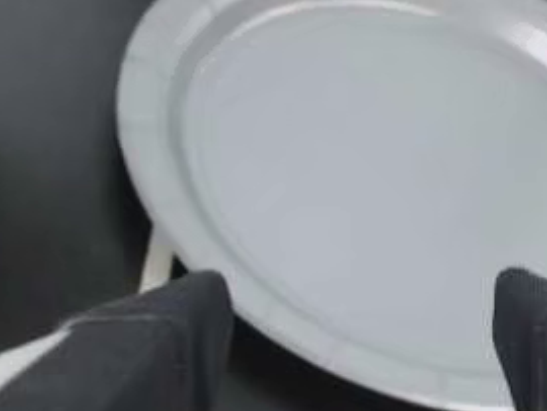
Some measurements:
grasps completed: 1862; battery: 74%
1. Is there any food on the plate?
No, it's empty.
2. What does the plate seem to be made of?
It looks like coated paper or thin plastic.
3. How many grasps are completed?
1862 grasps have been completed.
4. Of the spot at (262,41) and the spot at (298,373), is the latter farther from the camera?
No
5. Estimate, in the real 3D scene, the distance from the spot at (422,399) to the plate at (152,81).
0.170 metres
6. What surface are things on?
They are on a plain, dark surface.
